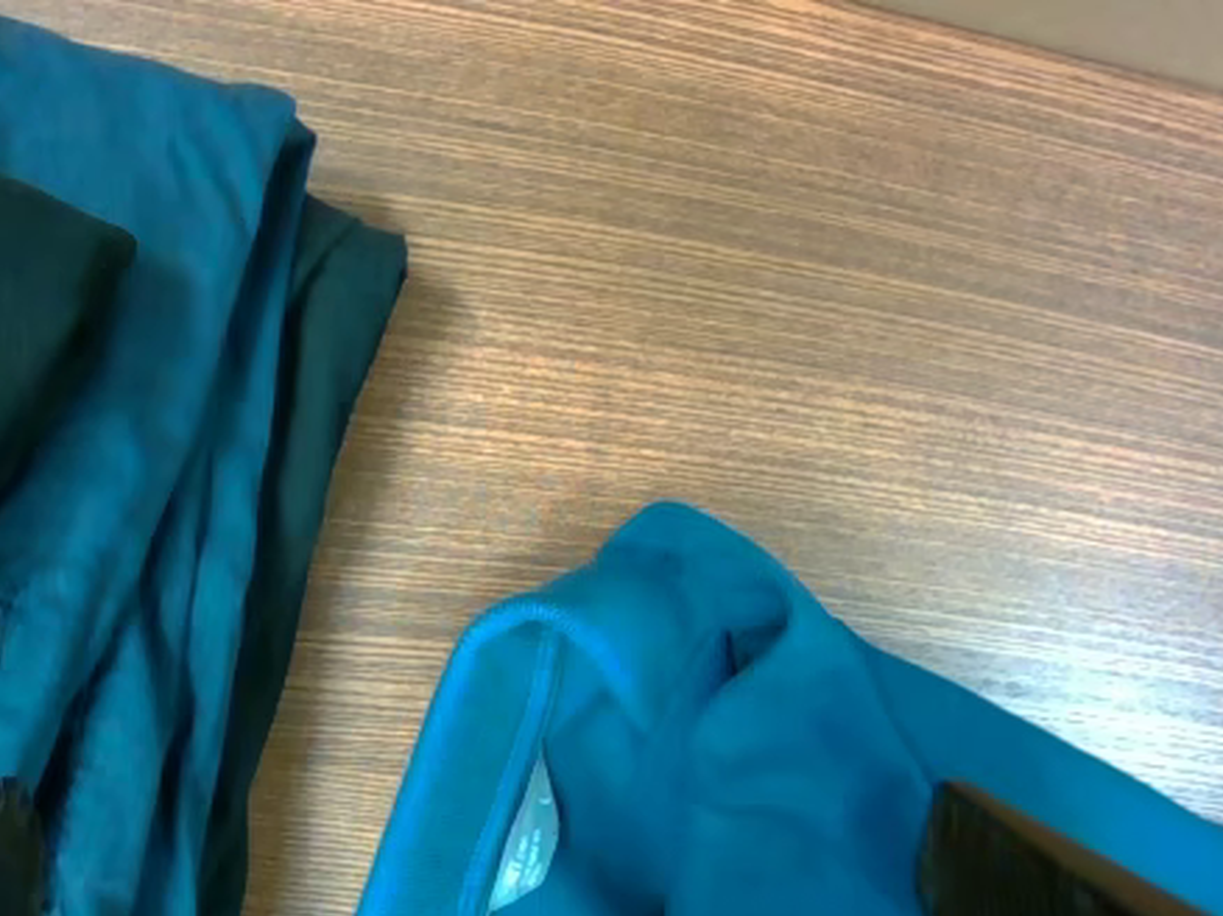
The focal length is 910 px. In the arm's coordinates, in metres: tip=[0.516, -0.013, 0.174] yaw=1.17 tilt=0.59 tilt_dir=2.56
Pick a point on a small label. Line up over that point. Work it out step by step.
Small label: at (531, 839)
Where the gripper would land: (409, 688)
Offset right in the picture ≈ 0.038 m
Offset up in the picture ≈ -0.043 m
Picture right, in the arm's axes = (cos(yaw), sin(yaw)) = (cos(1.17), sin(1.17)) = (0.390, 0.921)
Picture up, in the arm's axes = (-sin(yaw), cos(yaw)) = (-0.921, 0.390)
Move = offset right × picture right + offset up × picture up = 0.038 × (0.390, 0.921) + (-0.043) × (-0.921, 0.390) = (0.054, 0.018) m
Target = tip + move = (0.516, -0.013) + (0.054, 0.018) = (0.570, 0.005) m
Length of the move = √(0.054² + 0.018²) = 0.057 m
Lined up before moving (within 0.02 m)? 0.057 ≥ 0.02, so no
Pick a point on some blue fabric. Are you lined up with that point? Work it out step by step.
Blue fabric: at (749, 744)
Where the gripper would land: (409, 688)
Offset right in the picture ≈ 0.096 m
Offset up in the picture ≈ -0.013 m
Picture right, in the arm's axes = (cos(yaw), sin(yaw)) = (cos(1.17), sin(1.17)) = (0.390, 0.921)
Picture up, in the arm's axes = (-sin(yaw), cos(yaw)) = (-0.921, 0.390)
Move = offset right × picture right + offset up × picture up = 0.096 × (0.390, 0.921) + (-0.013) × (-0.921, 0.390) = (0.049, 0.083) m
Target = tip + move = (0.516, -0.013) + (0.049, 0.083) = (0.565, 0.070) m
Length of the move = √(0.049² + 0.083²) = 0.096 m
Lined up (within 0.02 m)? 0.096 ≥ 0.02, so no
